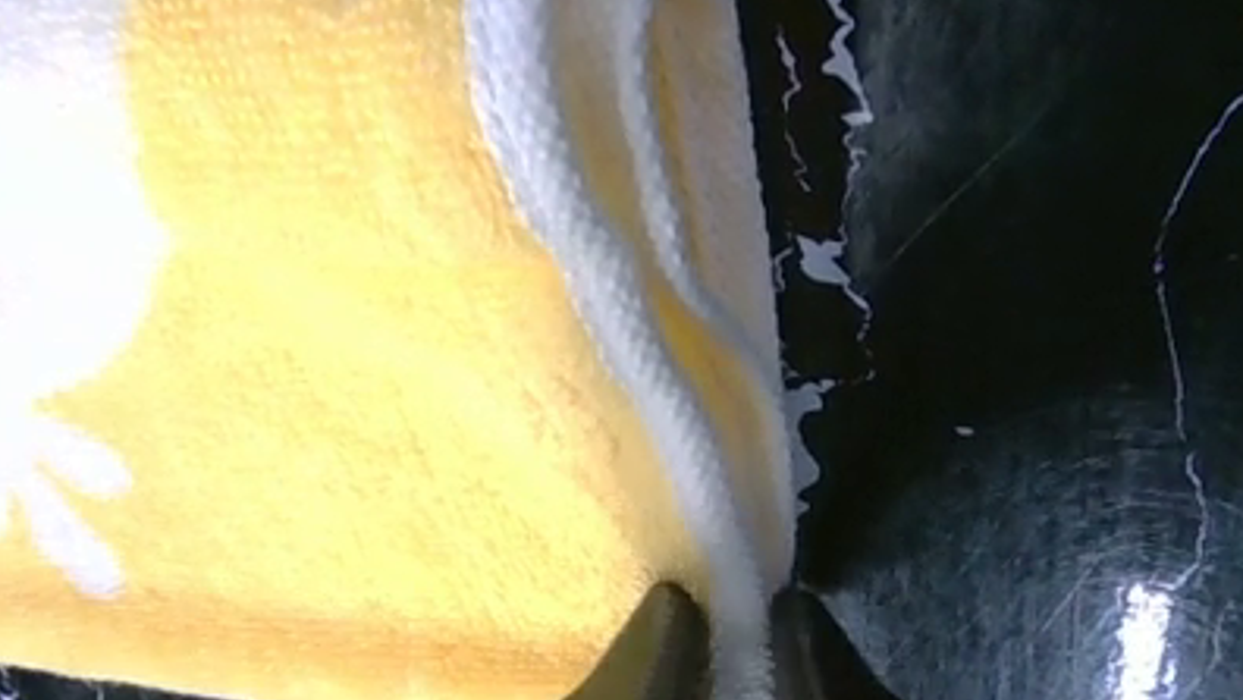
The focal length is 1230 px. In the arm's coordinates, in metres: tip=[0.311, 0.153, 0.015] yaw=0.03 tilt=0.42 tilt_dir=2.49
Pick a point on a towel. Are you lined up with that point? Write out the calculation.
Towel: pixel (249, 299)
Where the gripper would land: (732, 616)
Error right in the image ≈ -0.048 m
Error up in the image ≈ 0.042 m
Image right, in the arm's axes = (cos(yaw), sin(yaw)) = (cos(0.03), sin(0.03)) = (1.000, 0.030)
Image up, in the arm's axes = (-sin(yaw), cos(yaw)) = (-0.030, 1.000)
Move = error right * image right + error up * image up = -0.048 * (1.000, 0.030) + 0.042 * (-0.030, 1.000) = (-0.049, 0.041) m
Target = tip + move = (0.311, 0.153) + (-0.049, 0.041) = (0.262, 0.194) m
Length of the move = sqrt((-0.049)^2 + 0.041^2) = 0.064 m
Lined up (within 0.02 m)? 0.064 >= 0.02, so no
